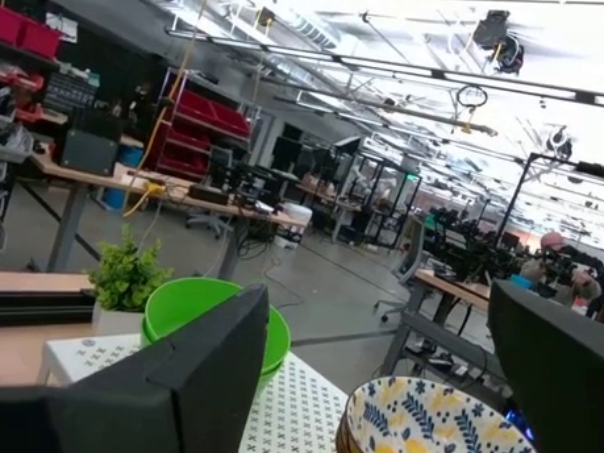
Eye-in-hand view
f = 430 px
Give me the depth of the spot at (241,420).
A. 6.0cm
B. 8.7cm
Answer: B. 8.7cm
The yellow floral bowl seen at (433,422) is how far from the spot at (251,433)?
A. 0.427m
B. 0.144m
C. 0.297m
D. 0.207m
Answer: B. 0.144m
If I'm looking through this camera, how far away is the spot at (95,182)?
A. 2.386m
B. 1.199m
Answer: A. 2.386m
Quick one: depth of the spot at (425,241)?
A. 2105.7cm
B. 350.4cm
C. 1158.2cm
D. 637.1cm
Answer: B. 350.4cm
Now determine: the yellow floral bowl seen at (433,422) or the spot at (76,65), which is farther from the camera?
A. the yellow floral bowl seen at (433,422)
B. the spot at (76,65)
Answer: B. the spot at (76,65)
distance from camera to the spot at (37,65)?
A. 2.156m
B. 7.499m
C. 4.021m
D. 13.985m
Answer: A. 2.156m
